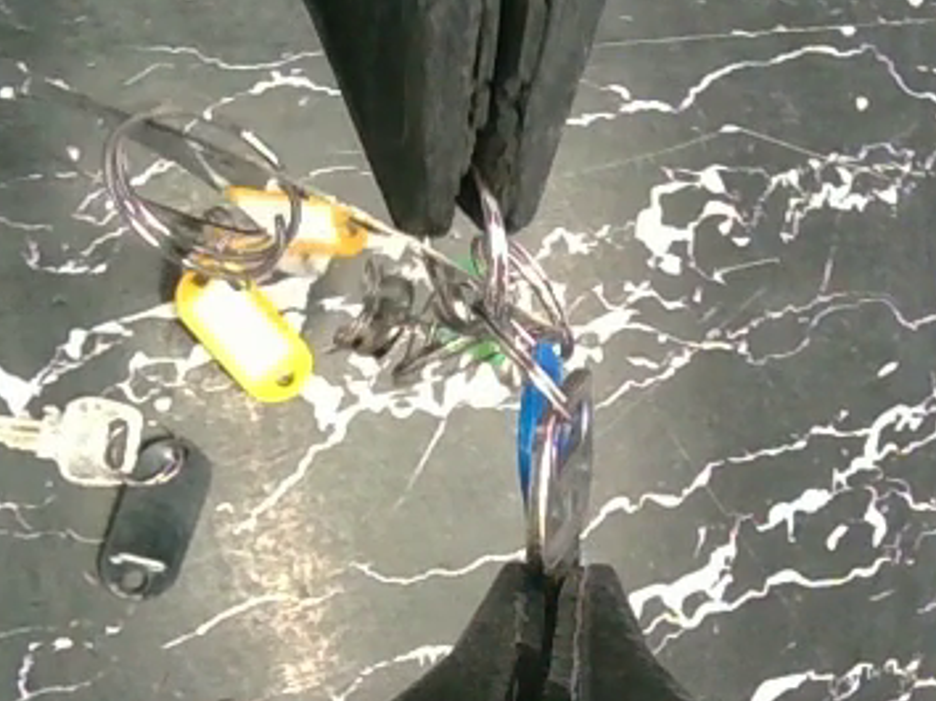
Q1. To widen the gap between the blue-headed key at (532, 416) and the yellow-headed key at (241, 342) by moving only the yellow-headed key at (241, 342), should it be shoved right or left in the image?
A1. Left.

Q2. Would taping a card over the right half of the image leave the silver key at (64, 437) mostly uncovered?
A2. Yes.

Q3. A horizontal scan of the image sees the yellow-headed key at (241, 342) before the blue-headed key at (532, 416). At which edge, left or right, does the scan finish?
A3. Right.

Q4. Would it be accurate to say the blue-headed key at (532, 416) is farther from the camera than the yellow-headed key at (241, 342)?
A4. No.

